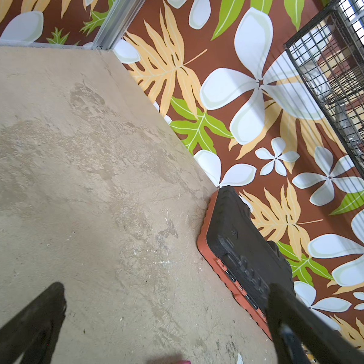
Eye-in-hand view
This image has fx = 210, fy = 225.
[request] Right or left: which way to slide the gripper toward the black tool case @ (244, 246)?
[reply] My answer: right.
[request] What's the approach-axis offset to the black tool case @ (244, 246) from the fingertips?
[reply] 0.231 metres along the approach axis.
